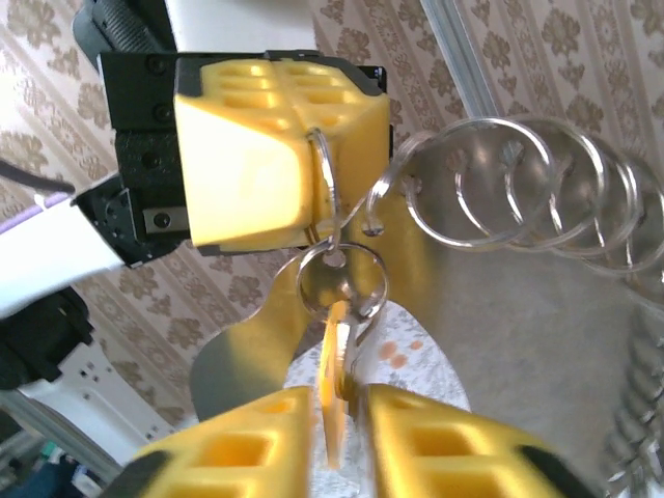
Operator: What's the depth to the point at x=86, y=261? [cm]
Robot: 27.6
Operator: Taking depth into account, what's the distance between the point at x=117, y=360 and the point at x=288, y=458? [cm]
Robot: 83.2
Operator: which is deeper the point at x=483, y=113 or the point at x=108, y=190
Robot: point at x=483, y=113
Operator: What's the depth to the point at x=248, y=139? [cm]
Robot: 7.9
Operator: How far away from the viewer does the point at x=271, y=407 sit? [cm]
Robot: 7.9
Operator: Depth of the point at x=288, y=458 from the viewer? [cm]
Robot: 6.2
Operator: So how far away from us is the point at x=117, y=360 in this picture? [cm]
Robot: 76.5
